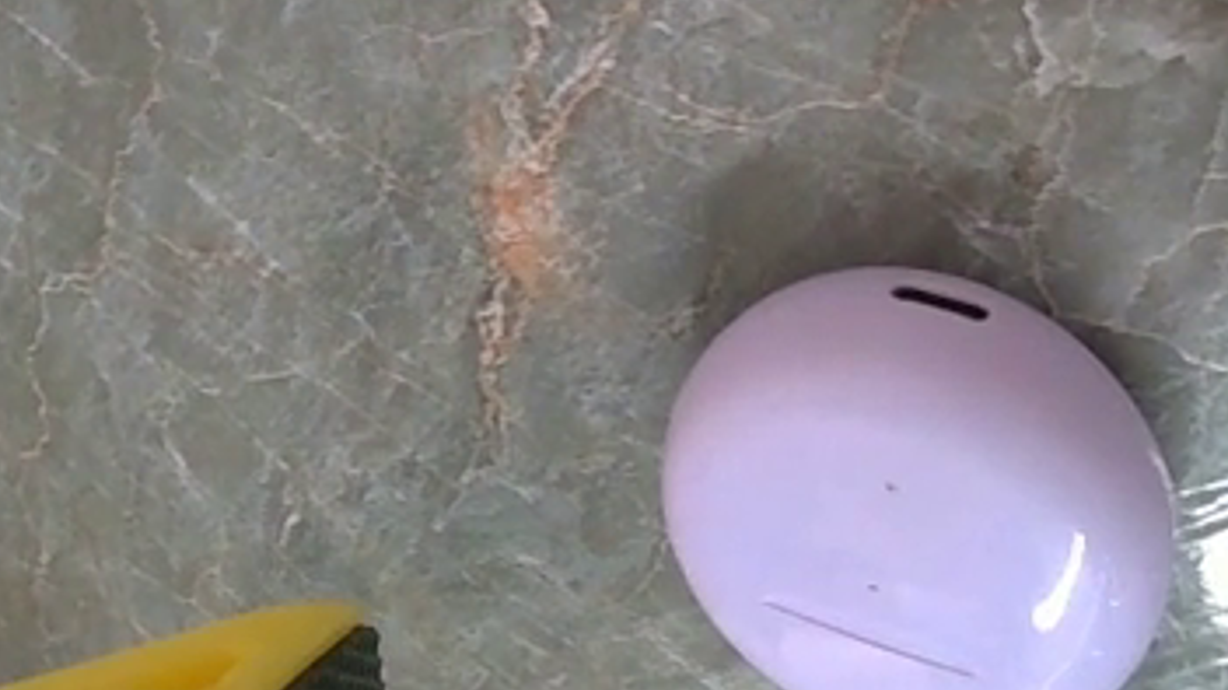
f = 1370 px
How wide is the round purple charging case, so I know how far to open the claw (centimeters)?
=> Around 4.8 cm.
